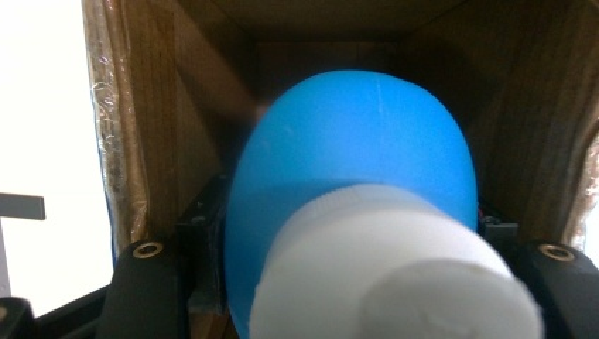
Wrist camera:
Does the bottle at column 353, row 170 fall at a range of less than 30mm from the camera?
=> No.
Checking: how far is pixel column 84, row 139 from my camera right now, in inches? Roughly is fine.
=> 10in.
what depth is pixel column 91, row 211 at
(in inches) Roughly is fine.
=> 10in.
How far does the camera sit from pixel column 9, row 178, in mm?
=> 257mm.
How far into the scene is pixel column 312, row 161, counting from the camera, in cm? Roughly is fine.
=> 7cm.
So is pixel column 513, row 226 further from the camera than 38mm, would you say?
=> Yes.
